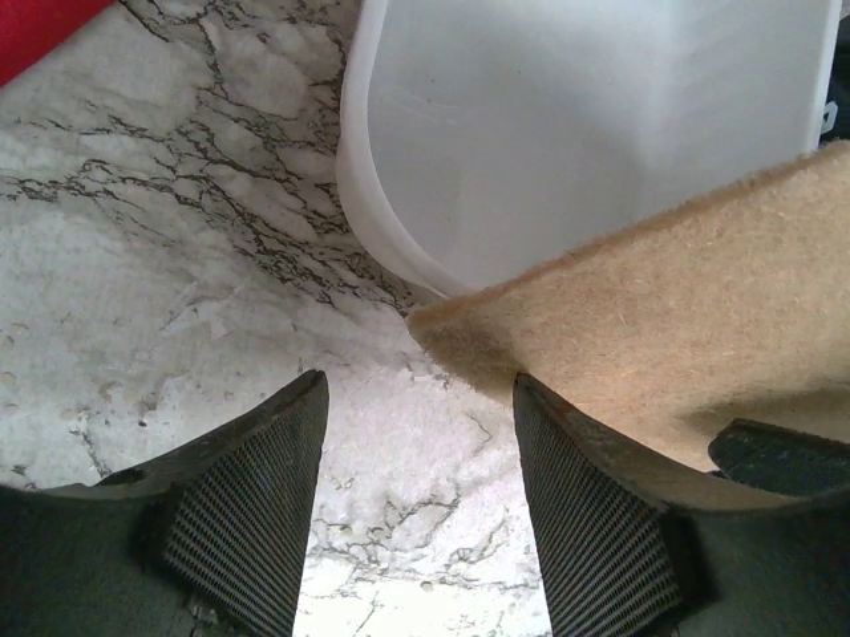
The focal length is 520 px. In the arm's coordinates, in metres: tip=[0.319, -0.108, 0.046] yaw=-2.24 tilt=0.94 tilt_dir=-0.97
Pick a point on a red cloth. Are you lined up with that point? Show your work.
Red cloth: pixel (33, 25)
Spot straight below the gripper: (363, 370)
Error right in the image: about -0.094 m
Error up in the image: about 0.095 m
Image right, in the arm's axes = (cos(yaw), sin(yaw)) = (cos(-2.24), sin(-2.24)) = (-0.620, -0.784)
Image up, in the arm's axes = (-sin(yaw), cos(yaw)) = (0.784, -0.620)
Move = error right * image right + error up * image up = -0.094 * (-0.620, -0.784) + 0.095 * (0.784, -0.620) = (0.133, 0.015) m
Goal = tip + move = (0.319, -0.108) + (0.133, 0.015) = (0.452, -0.093) m
Distance to move = sqrt(0.133^2 + 0.015^2) = 0.134 m
Lined up (within 0.02 m)? 0.134 >= 0.02, so no
